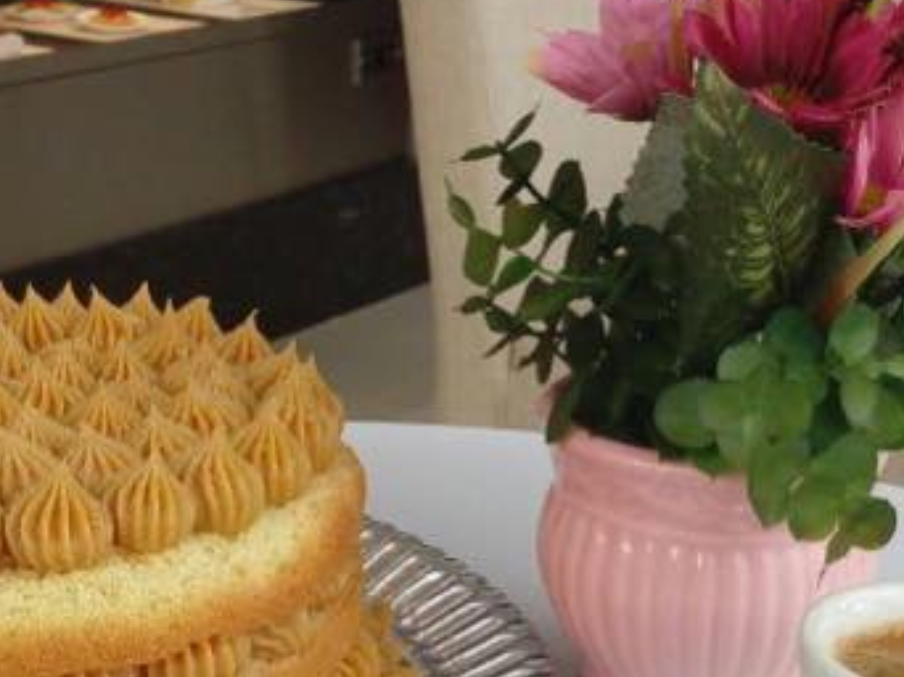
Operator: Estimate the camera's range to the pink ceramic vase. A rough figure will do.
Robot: 110 cm
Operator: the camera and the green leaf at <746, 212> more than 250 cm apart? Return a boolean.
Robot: false
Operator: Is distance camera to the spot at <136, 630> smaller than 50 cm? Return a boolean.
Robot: false
